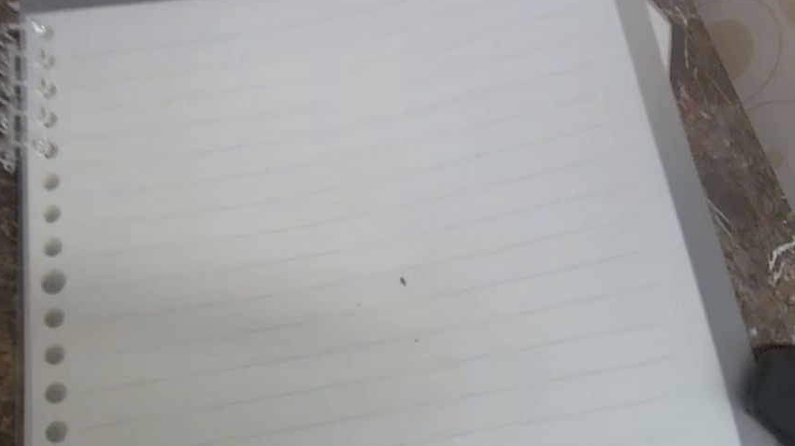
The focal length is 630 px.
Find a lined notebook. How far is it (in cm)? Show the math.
Location: (385, 445)
Edges: (25, 384), (714, 342)
Span in pixels = √((714 − 25)² + (384 − 342)²) = 690 px
True span ≈ 18.5 cm
Depth = focal length × true span ÷ span in pixels = 630 × 18.5 ÷ 690 = 16.9 cm
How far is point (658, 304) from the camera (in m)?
0.17
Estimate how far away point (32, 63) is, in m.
0.20
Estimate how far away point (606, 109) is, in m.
0.19
